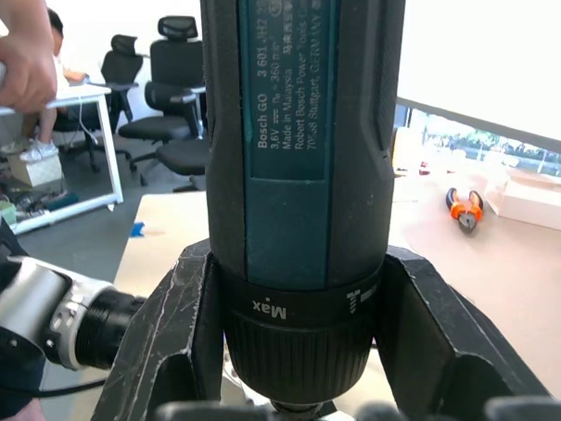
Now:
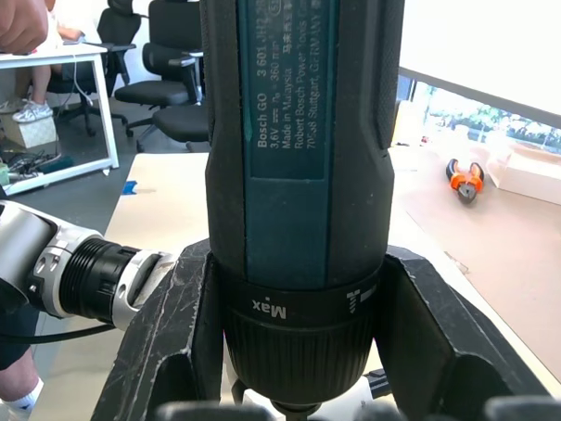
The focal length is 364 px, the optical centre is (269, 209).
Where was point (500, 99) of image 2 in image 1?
[494, 125]
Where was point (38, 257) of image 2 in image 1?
[54, 312]
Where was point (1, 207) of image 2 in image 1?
[19, 264]
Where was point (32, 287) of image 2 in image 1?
[49, 343]
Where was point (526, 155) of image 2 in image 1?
[522, 182]
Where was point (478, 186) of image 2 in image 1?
[478, 215]
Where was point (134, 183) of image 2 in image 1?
[142, 224]
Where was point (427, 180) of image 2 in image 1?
[428, 210]
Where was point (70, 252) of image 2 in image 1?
[85, 306]
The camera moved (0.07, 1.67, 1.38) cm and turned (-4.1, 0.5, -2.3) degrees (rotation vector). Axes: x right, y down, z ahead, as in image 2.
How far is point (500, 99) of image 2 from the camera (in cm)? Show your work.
Match in image 1: (494, 125)
Lens distortion: small
With the camera's turn undone = (494, 125) rotated by (4.1, -0.5, 2.3) degrees = (497, 107)
Shift in y = 107 - 99 = 8 px, too small to triangulate
Estimated depth ≈ 80.7 cm
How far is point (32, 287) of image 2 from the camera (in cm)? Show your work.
Match in image 1: (49, 343)
Lens distortion: small
With the camera's turn undone = (49, 343) rotated by (4.1, -0.5, 2.3) degrees = (45, 306)
Shift in y = 306 - 287 = 19 px
Pixels from centre = 306 - 209 = 97 px
Depth = (focal length * move down - pixels from centre * move ahead) / shift = (364 * 1.67 - 97 * 1.38) / 19 = (607.88 - 133.86) / 19 = 474.02 / 19 = 24.9 cm
